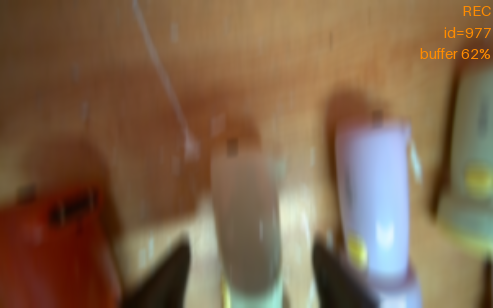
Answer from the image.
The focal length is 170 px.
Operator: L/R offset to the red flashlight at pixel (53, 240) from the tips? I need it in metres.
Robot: About 0.082 metres to the left.
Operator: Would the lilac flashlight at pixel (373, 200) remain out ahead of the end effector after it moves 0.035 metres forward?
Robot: No.
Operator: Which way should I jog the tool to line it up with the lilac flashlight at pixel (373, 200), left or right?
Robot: My answer: right.
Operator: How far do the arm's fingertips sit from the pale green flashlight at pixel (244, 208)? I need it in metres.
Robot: Estimated at 0.028 metres.
